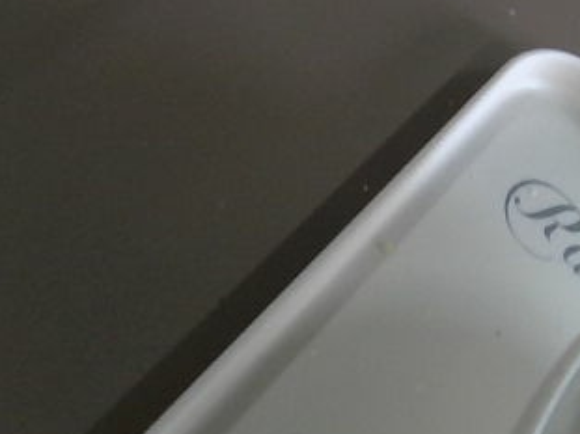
How far does the camera sit from the surface at x=109, y=271 (inches)? No need to be exact. Reply in plain English. -> I'd say 8 in.
I want to know how far the surface at x=291, y=298 is from the surface at x=135, y=168. (in inches) No need to be exact. Reply in plain English. -> Best guess: 2 in.
How far from the camera would you say the surface at x=155, y=285 is (inches)? No need to be exact. Reply in plain English. -> The surface at x=155, y=285 sits about 8 in away.
Say which is nearer to the lens: the surface at x=291, y=298 or the surface at x=482, y=336. Reply in plain English. -> The surface at x=291, y=298 sits closer.
